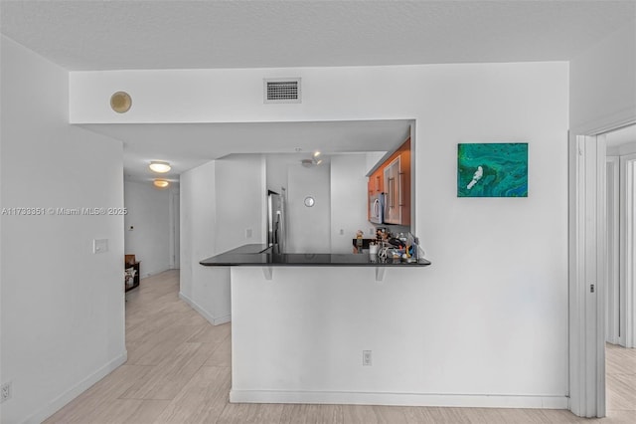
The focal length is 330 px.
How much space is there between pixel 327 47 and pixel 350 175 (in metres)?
4.05

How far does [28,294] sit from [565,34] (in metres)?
3.85

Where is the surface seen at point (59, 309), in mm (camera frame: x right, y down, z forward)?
(-1946, 728, 2480)

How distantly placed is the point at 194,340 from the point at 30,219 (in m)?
2.22

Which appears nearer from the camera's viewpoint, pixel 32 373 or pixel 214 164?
pixel 32 373

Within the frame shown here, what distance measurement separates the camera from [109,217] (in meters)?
3.05

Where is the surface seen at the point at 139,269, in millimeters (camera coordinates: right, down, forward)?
(-3833, 1228, 7090)

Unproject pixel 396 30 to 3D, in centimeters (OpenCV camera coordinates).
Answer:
(47, -108, 197)

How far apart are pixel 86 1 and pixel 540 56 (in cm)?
282

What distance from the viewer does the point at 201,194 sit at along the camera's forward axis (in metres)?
4.75

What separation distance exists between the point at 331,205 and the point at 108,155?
12.6 ft

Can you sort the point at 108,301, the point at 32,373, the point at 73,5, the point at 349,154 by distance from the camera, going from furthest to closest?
the point at 349,154 > the point at 108,301 > the point at 32,373 > the point at 73,5

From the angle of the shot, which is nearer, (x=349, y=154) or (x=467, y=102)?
(x=467, y=102)

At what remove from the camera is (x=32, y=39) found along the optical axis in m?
2.08

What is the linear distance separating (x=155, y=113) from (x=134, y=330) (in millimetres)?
2964

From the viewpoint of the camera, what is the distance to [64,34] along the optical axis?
2008 mm

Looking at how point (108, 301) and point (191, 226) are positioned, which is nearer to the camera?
point (108, 301)

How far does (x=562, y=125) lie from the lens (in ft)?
7.97

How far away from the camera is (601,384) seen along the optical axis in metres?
2.35

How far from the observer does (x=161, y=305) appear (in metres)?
5.34

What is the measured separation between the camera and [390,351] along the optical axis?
253 cm

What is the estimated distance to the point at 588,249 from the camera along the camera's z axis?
2344 millimetres

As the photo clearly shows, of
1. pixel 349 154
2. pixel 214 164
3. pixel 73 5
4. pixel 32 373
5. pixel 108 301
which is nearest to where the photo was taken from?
pixel 73 5
